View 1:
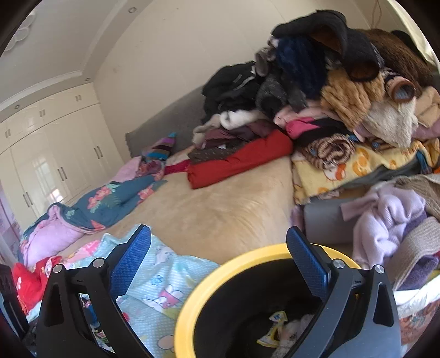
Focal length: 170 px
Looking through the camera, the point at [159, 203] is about 0.8 m away.
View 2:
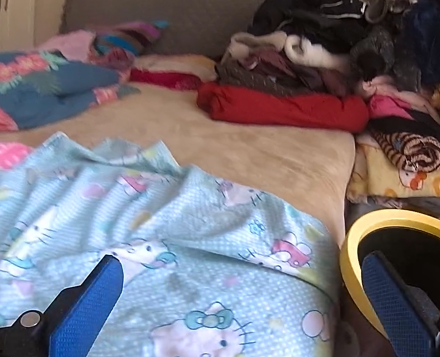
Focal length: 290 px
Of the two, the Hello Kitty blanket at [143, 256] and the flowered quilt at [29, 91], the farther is the flowered quilt.
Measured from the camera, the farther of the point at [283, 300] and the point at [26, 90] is the point at [26, 90].
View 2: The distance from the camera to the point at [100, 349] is 0.2 m.
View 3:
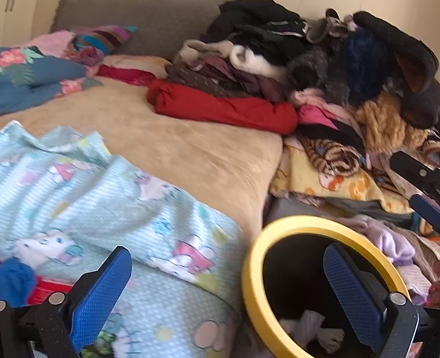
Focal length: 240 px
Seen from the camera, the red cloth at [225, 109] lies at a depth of 0.7 m.
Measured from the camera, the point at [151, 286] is 0.2 m away.
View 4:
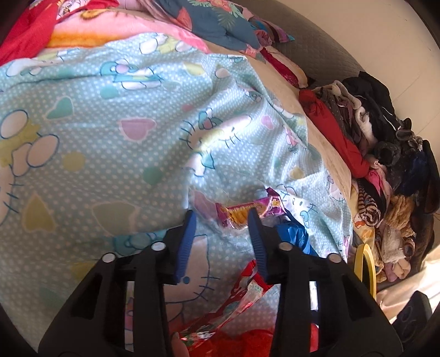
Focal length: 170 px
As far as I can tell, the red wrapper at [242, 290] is 0.1 m from the camera.
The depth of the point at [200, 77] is 0.2 m.
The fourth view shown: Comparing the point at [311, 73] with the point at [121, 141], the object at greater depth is the point at [311, 73].
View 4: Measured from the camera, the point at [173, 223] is 0.1 m away.
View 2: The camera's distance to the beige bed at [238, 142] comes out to 0.7 m.
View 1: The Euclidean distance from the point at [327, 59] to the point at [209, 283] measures 0.8 m.
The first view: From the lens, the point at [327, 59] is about 0.4 m away.
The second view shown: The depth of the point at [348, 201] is 0.9 m.
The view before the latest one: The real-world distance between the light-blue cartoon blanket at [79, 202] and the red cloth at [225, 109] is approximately 0.6 m.
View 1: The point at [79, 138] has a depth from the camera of 2.1 m.
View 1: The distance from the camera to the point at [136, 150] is 2.1 m.
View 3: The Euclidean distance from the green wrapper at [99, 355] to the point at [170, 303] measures 0.1 m.
